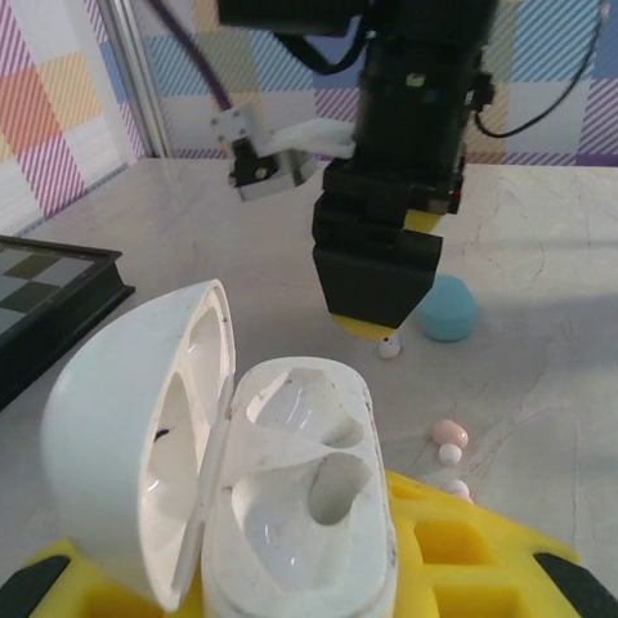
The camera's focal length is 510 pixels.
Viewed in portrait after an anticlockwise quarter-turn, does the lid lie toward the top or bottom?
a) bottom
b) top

a

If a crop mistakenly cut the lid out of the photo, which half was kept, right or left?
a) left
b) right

b

